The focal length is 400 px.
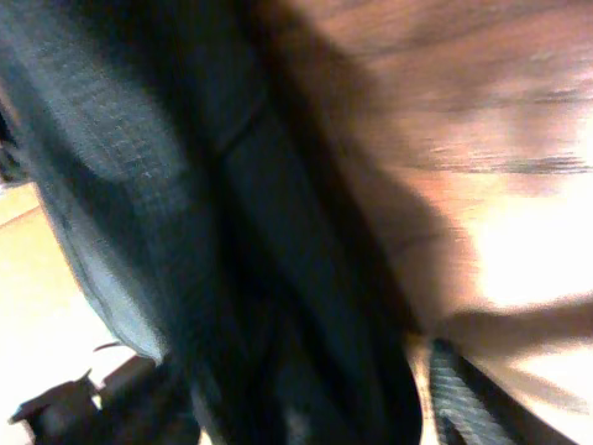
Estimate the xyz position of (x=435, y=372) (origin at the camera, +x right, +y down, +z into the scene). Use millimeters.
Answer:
(33, 36, 93)

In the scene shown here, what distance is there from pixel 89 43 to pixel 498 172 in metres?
0.067

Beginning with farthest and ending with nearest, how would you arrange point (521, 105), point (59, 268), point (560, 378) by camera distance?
point (59, 268) > point (560, 378) > point (521, 105)

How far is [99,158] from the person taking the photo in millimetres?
77

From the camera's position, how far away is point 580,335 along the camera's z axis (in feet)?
0.200

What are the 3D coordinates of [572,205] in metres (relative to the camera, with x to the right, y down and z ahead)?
(0.037, -0.002, 0.051)

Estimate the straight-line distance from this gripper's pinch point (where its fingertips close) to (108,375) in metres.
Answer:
0.467

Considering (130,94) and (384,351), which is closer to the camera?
(130,94)

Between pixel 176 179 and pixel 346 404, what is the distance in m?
0.055

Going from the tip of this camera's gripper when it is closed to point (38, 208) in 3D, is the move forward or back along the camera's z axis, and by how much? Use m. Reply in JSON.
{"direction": "forward", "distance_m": 0.809}

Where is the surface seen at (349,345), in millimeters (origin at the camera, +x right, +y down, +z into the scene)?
(11, 25, 80)

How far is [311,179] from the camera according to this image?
0.093 meters

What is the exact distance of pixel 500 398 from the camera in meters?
0.064

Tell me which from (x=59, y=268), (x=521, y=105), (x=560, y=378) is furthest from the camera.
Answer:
(x=59, y=268)

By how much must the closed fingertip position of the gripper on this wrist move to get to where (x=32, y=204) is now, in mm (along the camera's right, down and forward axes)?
(-569, -73, 801)

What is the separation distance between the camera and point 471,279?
0.072 metres

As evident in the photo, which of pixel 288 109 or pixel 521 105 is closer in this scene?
pixel 521 105

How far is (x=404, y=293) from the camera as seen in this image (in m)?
0.091

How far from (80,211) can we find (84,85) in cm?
2.7

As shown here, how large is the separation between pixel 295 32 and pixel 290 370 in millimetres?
63

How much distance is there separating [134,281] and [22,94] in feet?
0.138

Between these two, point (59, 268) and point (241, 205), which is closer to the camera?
point (241, 205)

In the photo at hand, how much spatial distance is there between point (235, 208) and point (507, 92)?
0.048 m

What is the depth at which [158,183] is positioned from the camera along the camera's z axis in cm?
7.2

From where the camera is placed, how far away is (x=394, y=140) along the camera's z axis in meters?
0.068

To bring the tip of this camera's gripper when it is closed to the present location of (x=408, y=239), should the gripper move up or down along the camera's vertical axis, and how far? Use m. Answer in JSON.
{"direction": "up", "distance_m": 0.031}

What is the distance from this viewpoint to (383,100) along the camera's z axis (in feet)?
0.215
